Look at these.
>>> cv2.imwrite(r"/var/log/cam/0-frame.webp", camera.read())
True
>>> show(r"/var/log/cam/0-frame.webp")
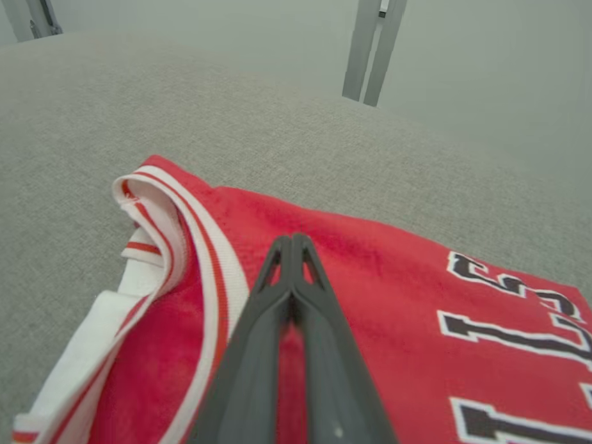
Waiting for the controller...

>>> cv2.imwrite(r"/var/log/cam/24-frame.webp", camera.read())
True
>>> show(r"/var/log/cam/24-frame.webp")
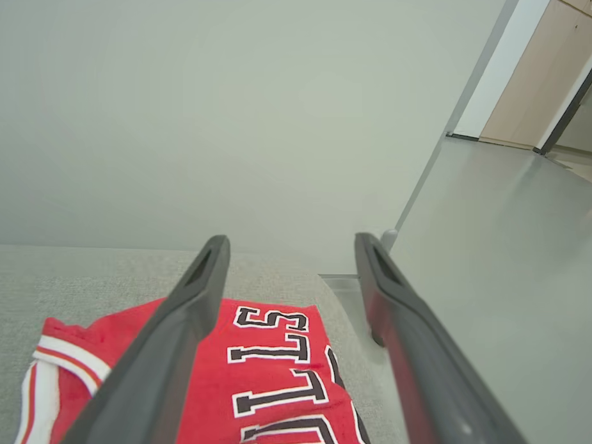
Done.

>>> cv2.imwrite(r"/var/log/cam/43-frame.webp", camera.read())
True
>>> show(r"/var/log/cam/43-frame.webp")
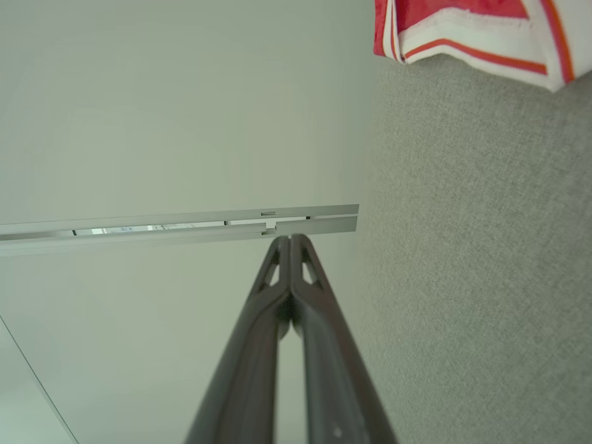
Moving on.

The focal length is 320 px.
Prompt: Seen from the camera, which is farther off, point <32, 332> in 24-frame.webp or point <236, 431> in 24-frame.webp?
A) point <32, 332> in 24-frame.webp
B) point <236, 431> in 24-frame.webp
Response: A

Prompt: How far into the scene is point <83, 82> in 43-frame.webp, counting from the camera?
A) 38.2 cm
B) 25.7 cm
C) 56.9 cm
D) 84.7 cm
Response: C

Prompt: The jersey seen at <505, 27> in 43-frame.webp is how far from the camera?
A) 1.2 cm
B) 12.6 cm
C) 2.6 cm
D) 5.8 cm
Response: B

